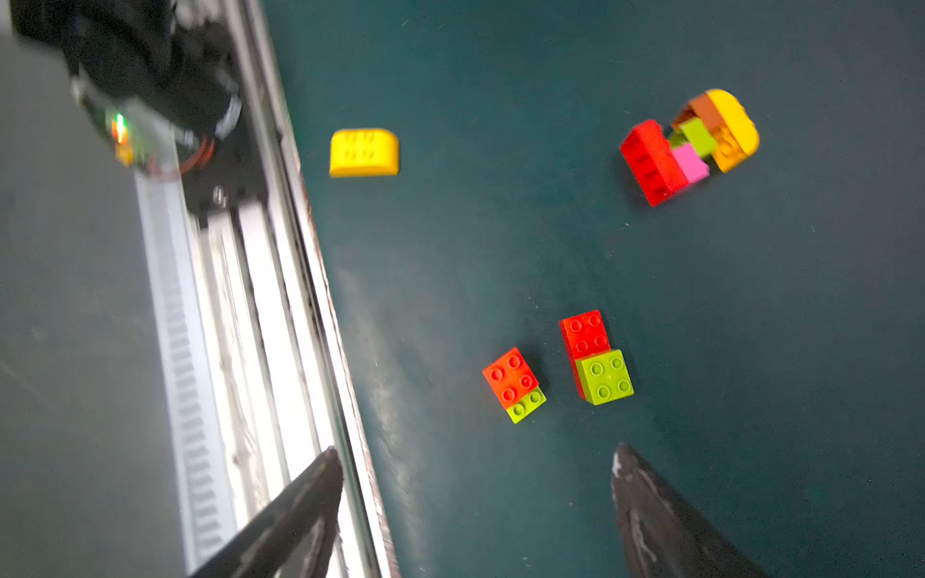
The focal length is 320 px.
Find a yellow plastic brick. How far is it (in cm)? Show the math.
Position in the image: (364, 149)
Opposite edges: (330, 153), (398, 152)
Apparent size = sqrt((398 - 330)^2 + (153 - 152)^2) = 68 px
Real size: about 6.3 cm
Depth = focal length * real size / apparent size = 320 * 6.3 / 68 = 29.6 cm
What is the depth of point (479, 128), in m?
0.328
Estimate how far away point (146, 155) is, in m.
0.291
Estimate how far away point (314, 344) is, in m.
0.290
